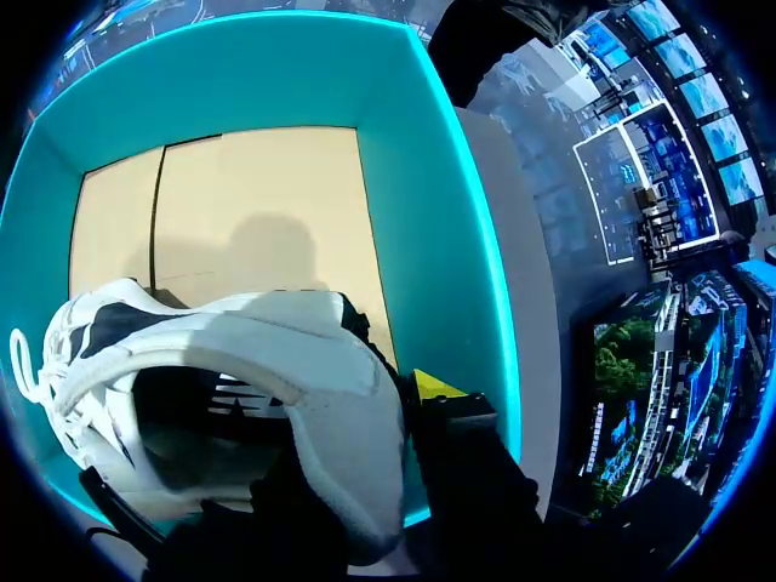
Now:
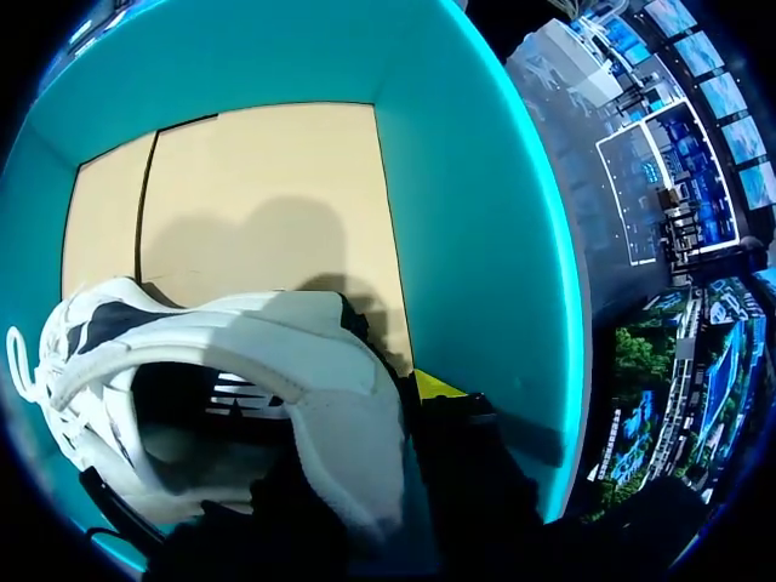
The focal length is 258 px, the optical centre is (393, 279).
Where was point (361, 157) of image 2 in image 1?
[346, 177]
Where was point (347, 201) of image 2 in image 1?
[333, 216]
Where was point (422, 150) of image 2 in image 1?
[397, 176]
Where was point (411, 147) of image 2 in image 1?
[388, 172]
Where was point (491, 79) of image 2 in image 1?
[449, 125]
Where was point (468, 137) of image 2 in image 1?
[431, 170]
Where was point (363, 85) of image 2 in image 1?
[348, 112]
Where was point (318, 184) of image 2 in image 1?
[308, 201]
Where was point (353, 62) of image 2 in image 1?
[340, 93]
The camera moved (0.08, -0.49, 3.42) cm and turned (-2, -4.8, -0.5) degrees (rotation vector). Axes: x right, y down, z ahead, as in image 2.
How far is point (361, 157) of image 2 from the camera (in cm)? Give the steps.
Same point in image 1: (346, 177)
Lens distortion: too large to triangulate
Depth by eye ≈ 19.0 cm
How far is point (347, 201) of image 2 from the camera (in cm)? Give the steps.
Same point in image 1: (333, 216)
Lens distortion: small
Corrected for the turn = (333, 216) rotated by (2, 4.8, 0.5) degrees = (356, 207)
Disparity in x = 356 − 347 = 9 px, too small to triangulate
Depth by eye ≈ 18.3 cm
